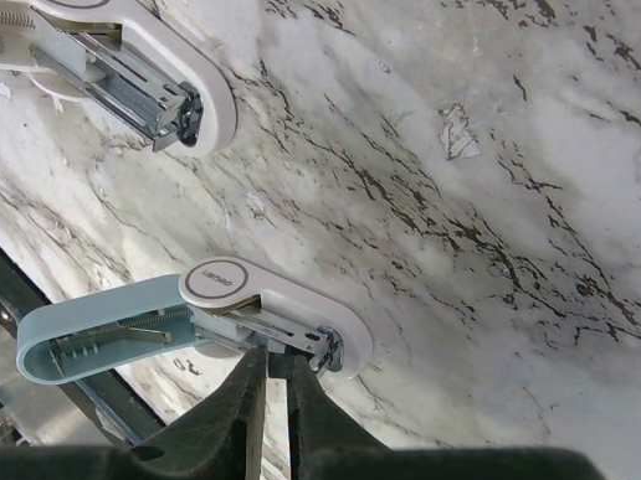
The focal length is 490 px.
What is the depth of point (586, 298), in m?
0.104
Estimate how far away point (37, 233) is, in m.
0.278
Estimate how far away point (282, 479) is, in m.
0.257
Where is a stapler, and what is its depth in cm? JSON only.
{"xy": [229, 303], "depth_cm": 15.5}
